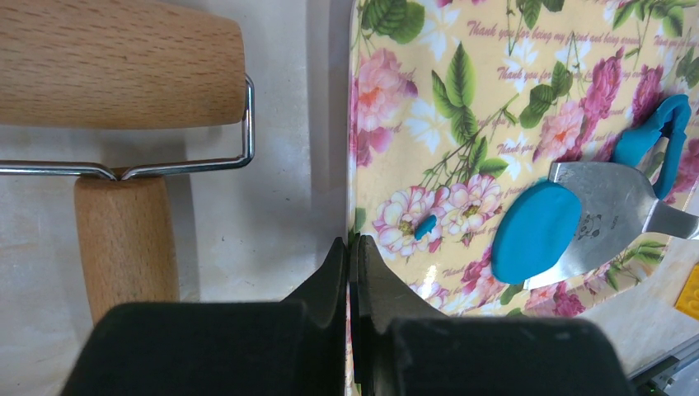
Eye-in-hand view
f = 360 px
Operator: Does the extended centerline of the gripper come within 0.02 m of the tiny blue crumb at (428, 223)? True or false?
Robot: false
Operator: How far apart sideways are the gripper tips and the wooden roller at (114, 63), and in what direction?
Robot: My estimate is 0.051 m left.
Operator: Along the approach axis only, how far from the fingertips to the tiny blue crumb at (428, 223)?
Robot: Something like 0.016 m.
Operator: Estimate depth: the wooden roller at (114, 63).
Robot: 0.075 m, roughly.
